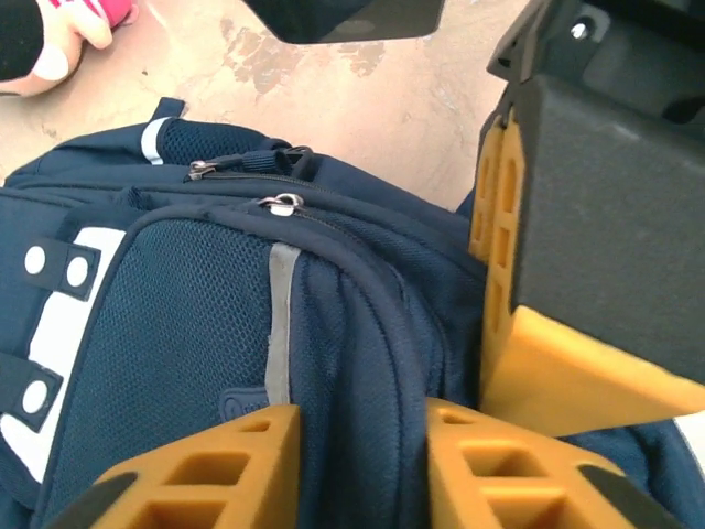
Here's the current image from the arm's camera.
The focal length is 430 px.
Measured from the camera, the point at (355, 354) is 0.10 meters away.
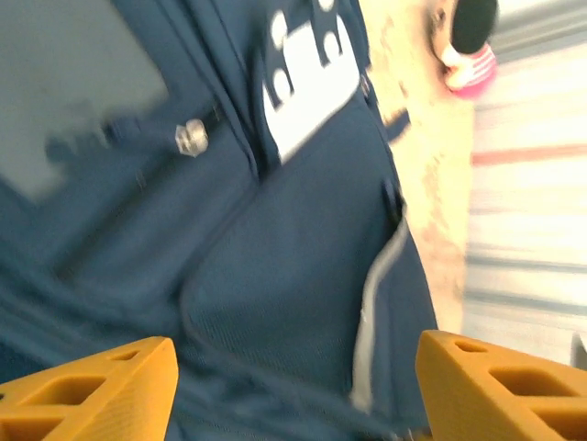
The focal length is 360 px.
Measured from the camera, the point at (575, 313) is 0.64 meters away.
